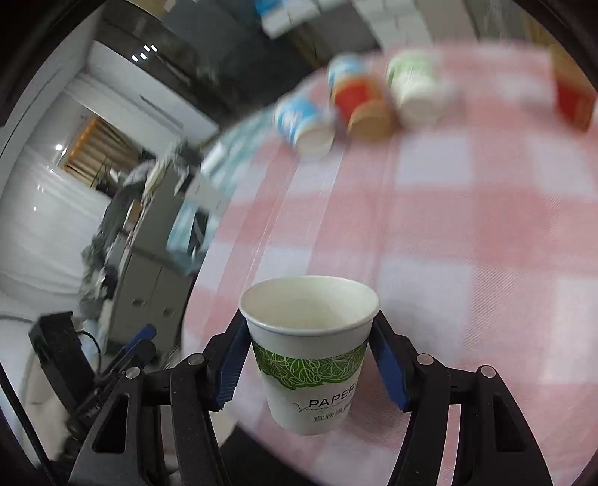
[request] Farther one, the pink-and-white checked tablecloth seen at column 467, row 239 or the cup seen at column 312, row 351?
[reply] the pink-and-white checked tablecloth
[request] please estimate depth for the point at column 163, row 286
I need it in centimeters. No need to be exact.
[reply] about 96 cm
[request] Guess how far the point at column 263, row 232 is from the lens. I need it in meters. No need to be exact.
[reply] about 0.29 m
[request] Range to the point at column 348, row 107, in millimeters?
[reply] about 217 mm
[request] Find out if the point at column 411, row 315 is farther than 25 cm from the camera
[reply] nope
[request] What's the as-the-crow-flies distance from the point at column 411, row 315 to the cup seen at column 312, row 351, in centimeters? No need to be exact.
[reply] about 10 cm
